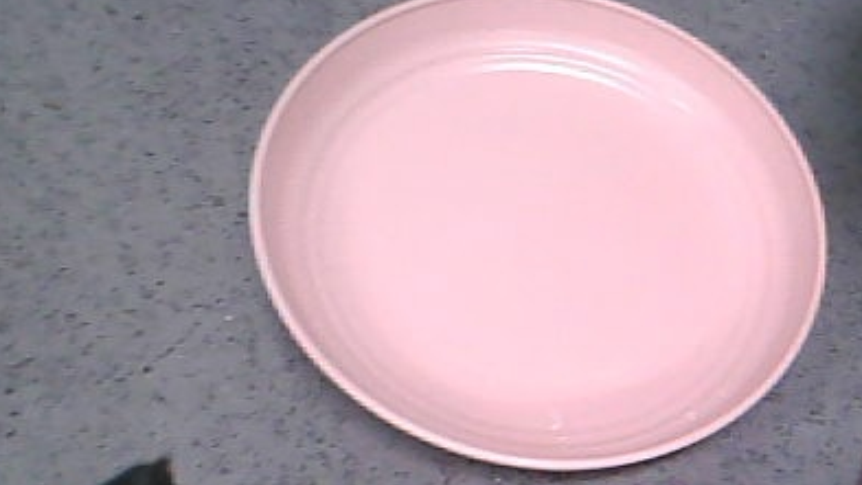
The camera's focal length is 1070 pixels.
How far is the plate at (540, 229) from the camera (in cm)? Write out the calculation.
Actual span ≈ 19.3 cm
Edge pixels: (251, 228), (823, 228)
Apparent span = 823 − 251 = 572 px
Distance = focal length × actual span / apparent span = 1070 × 19.3 / 572 = 36.1 cm
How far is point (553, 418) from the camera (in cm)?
34.9
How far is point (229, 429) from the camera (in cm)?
34.0
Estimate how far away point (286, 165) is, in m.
0.37
